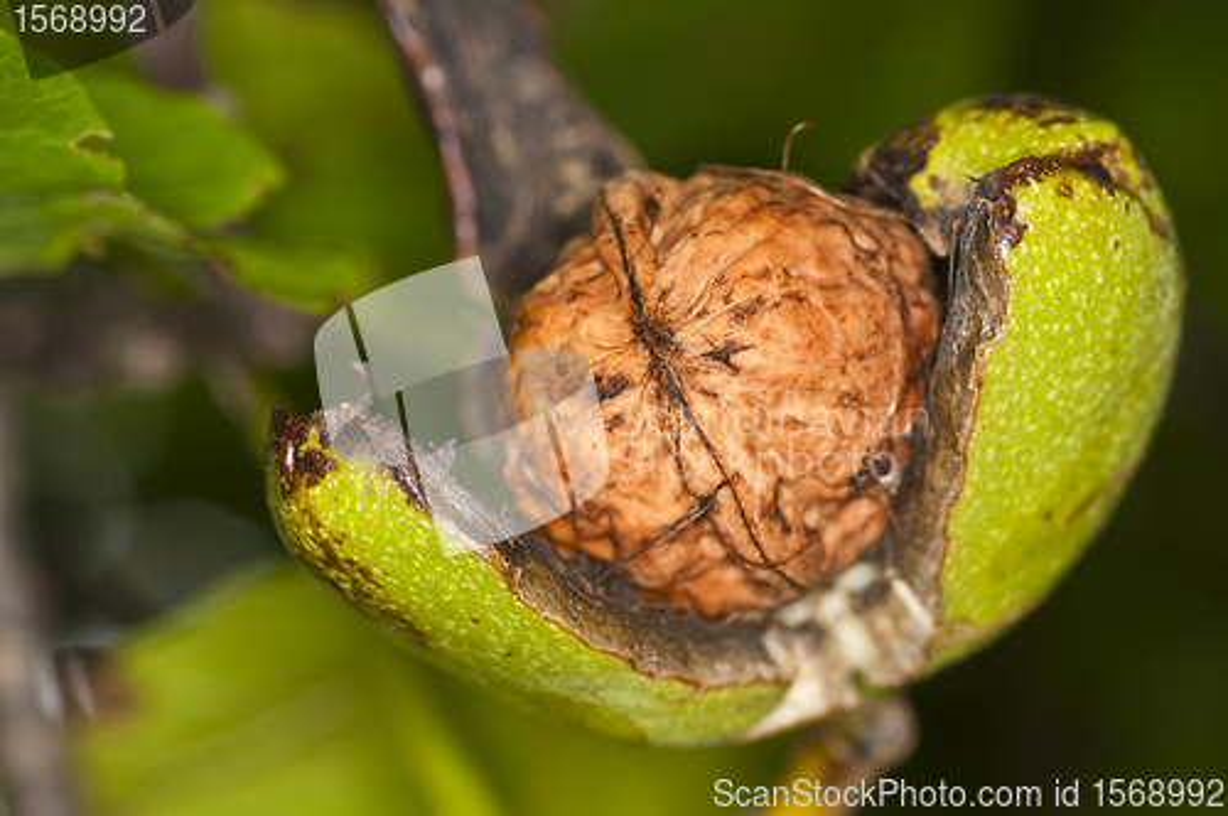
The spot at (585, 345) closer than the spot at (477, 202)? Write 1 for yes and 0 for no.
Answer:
1
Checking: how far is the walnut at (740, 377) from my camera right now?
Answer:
117 millimetres
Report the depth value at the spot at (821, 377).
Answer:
118 millimetres
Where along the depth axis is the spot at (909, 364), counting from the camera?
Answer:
122 millimetres
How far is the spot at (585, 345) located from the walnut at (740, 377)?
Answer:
12 millimetres
